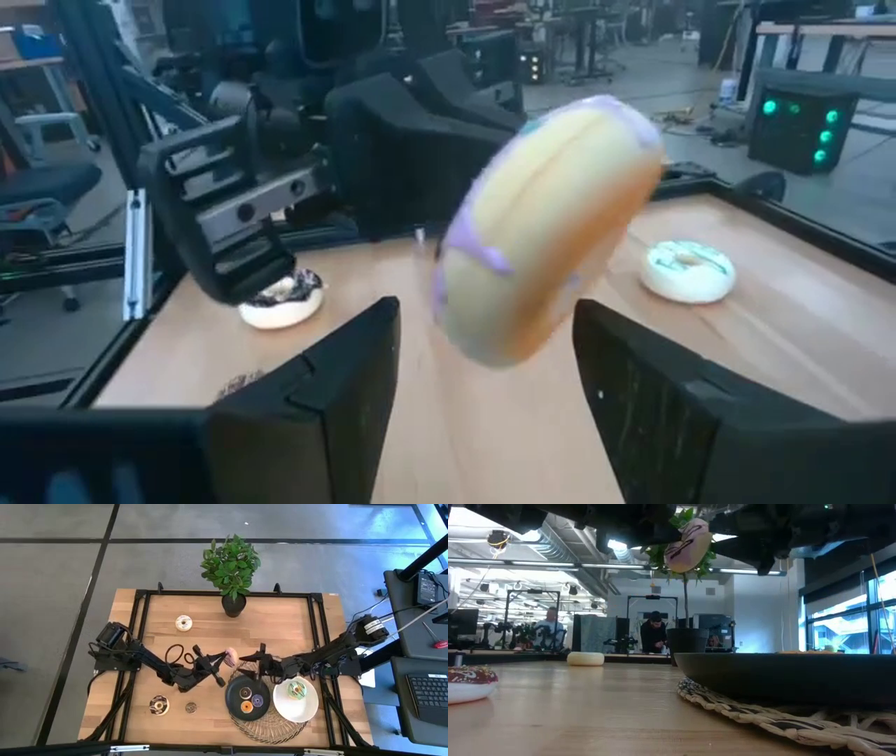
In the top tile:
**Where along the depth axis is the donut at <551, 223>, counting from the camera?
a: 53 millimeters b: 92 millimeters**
b

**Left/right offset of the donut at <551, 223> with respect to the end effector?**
right: 11 millimeters

